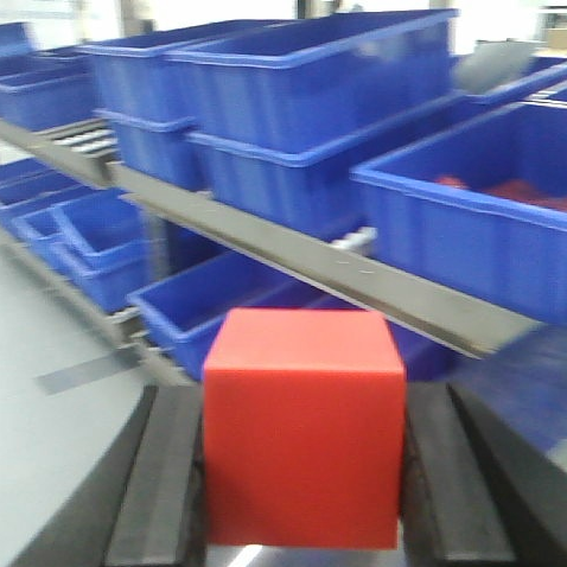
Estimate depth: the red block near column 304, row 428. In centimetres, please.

10 centimetres

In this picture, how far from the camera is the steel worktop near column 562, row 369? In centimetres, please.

65 centimetres

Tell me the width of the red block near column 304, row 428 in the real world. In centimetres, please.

4 centimetres

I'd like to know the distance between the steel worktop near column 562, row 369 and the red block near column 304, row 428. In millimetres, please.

630 millimetres

